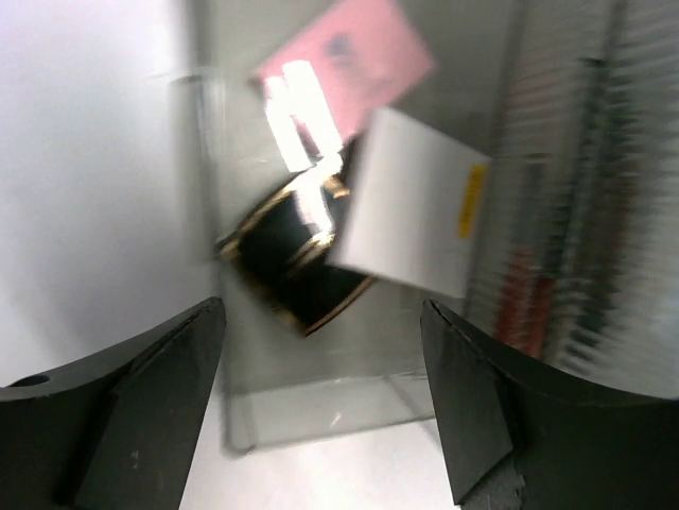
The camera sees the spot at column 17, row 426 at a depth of 0.054 m.
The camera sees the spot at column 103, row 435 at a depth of 0.074 m.
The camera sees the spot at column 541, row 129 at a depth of 0.167 m.
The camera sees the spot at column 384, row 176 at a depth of 0.198 m.
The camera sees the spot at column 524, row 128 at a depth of 0.180 m.
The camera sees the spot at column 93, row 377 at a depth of 0.077 m.
